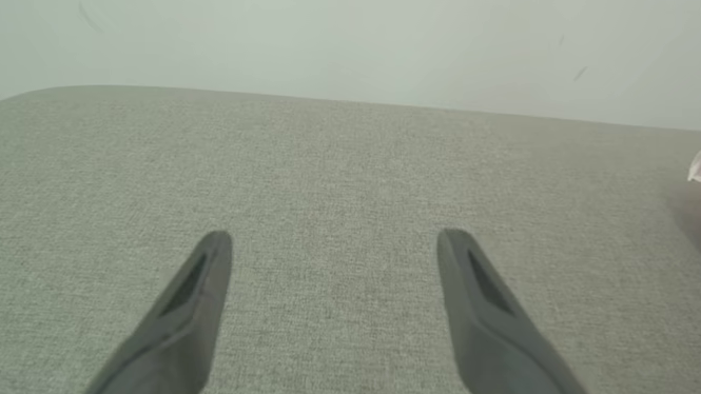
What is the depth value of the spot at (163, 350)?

~7.6 cm.

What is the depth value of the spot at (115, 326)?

~21.6 cm.

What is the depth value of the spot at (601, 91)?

~63.9 cm.

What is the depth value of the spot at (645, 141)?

~42.7 cm.

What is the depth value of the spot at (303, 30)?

~61.0 cm.

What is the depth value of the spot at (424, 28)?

~60.8 cm.

